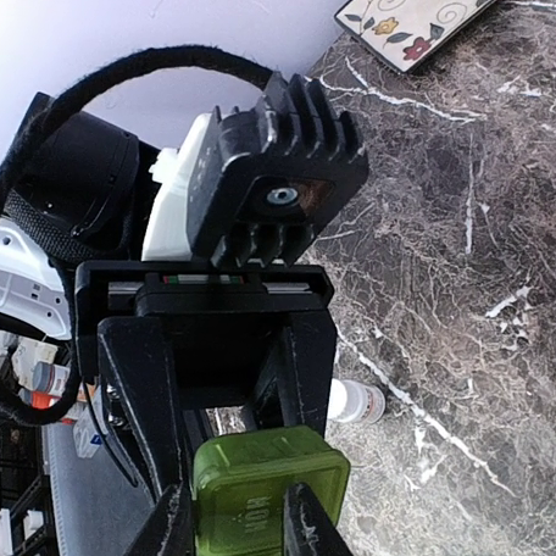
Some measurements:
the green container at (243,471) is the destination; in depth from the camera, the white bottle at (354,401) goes closer
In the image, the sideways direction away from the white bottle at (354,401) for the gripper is left.
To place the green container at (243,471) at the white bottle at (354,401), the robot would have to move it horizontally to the right in the image.
